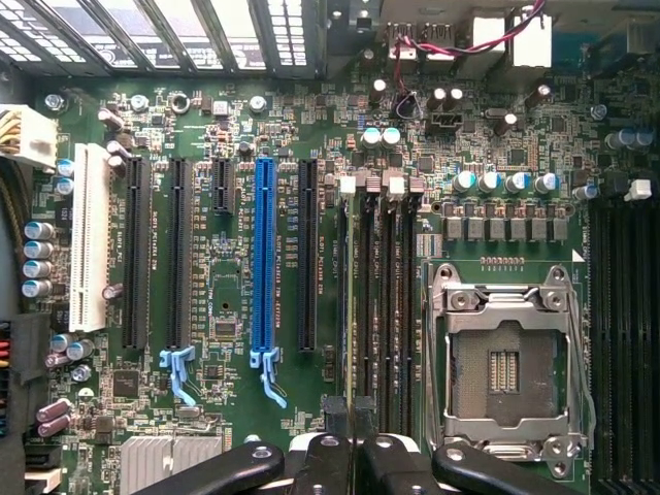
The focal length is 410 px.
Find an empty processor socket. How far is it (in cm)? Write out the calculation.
Pixel: (504, 360)
Edges: (444, 364), (571, 358)
Size in pixels = √((571 − 444)² + (364 − 358)²) = 127 px
True size ≈ 6.2 cm
Distance = focal length × true size ÷ size in pixels = 410 × 6.2 ÷ 127 = 20.0 cm
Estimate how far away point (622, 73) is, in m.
0.21
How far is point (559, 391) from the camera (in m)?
0.20
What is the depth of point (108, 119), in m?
0.19
